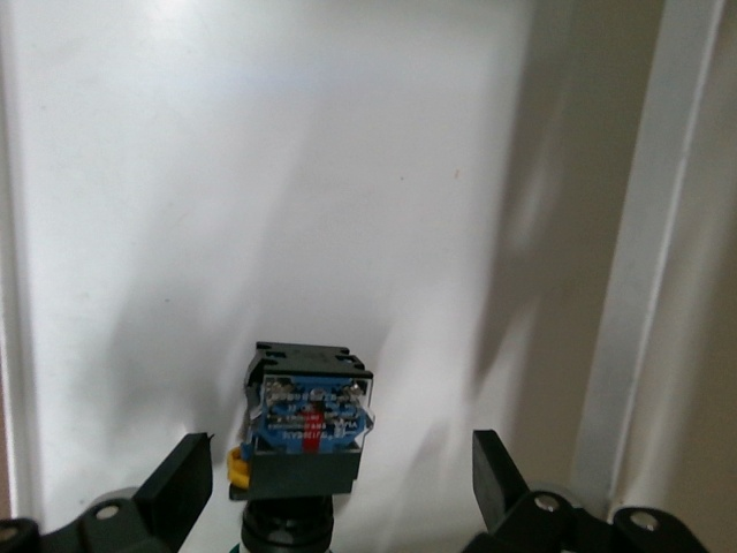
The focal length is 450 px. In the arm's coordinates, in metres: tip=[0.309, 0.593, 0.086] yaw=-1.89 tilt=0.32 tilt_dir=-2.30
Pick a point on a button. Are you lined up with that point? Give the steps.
Button: pixel (305, 432)
Where the gripper would land: (341, 440)
Gap right in the image ~ -0.017 m
Gap up in the image ~ 0.023 m
Image right, in the arm's axes = (cos(yaw), sin(yaw)) = (cos(-1.89), sin(-1.89)) = (-0.314, -0.949)
Image up, in the arm's axes = (-sin(yaw), cos(yaw)) = (0.949, -0.314)
Move = gap right * image right + gap up * image up = -0.017 * (-0.314, -0.949) + 0.023 * (0.949, -0.314) = (0.027, 0.009) m
Target = tip + move = (0.309, 0.593) + (0.027, 0.009) = (0.336, 0.602) m
Distance to move = sqrt(0.027**2 + 0.009**2) = 0.028 m
Lined up (within 0.02 m)? 0.028 >= 0.02, so no
